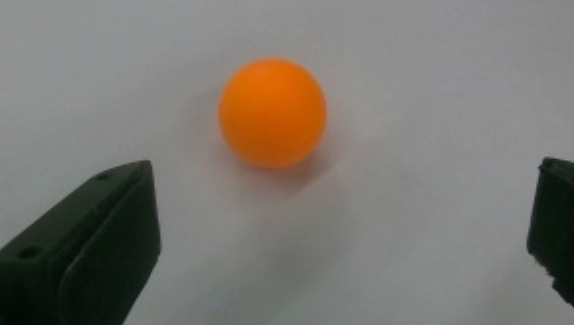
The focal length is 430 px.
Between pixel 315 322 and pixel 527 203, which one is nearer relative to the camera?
pixel 315 322

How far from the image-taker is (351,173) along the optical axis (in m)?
0.175

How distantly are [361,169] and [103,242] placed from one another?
4.71 inches

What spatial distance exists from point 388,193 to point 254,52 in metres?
0.091

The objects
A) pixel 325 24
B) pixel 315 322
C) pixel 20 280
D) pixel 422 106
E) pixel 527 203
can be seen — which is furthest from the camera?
pixel 325 24

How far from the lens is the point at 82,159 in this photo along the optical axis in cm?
16.8

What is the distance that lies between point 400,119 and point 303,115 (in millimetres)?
62

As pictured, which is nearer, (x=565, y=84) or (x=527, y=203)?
(x=527, y=203)

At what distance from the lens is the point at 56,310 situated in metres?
0.063

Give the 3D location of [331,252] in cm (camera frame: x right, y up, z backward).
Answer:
(1.6, -3.3, -15.7)

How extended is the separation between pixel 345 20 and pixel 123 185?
168 mm

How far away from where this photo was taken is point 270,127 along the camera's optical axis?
147 mm

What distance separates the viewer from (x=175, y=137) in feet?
0.580

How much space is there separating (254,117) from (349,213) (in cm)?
5.3

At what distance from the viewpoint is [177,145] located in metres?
0.175

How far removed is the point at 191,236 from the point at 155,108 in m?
0.060

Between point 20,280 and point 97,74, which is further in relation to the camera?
point 97,74

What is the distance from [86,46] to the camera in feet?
0.646

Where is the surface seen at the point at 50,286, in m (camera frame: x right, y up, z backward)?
(-0.033, -0.017, -0.062)

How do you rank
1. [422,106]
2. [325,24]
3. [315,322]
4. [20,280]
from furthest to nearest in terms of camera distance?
[325,24]
[422,106]
[315,322]
[20,280]

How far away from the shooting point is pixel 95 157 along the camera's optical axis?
16.9 centimetres

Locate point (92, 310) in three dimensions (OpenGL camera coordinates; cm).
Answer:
(-3.2, -2.4, -7.1)

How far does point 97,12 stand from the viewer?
20.8 cm
